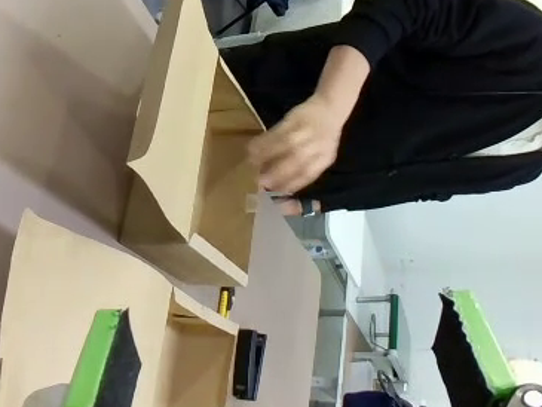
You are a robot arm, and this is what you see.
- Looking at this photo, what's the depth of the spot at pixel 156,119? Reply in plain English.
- The distance from the camera to the spot at pixel 156,119 is 41.3 cm.
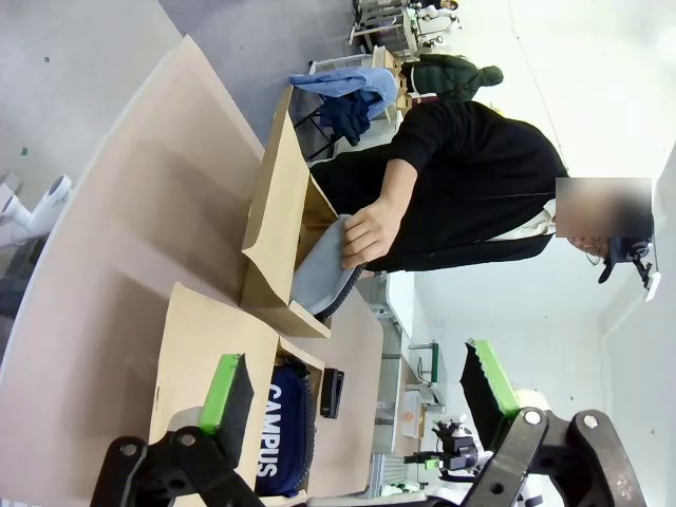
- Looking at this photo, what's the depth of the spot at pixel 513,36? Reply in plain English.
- The distance from the camera to the spot at pixel 513,36 is 323.5 cm.
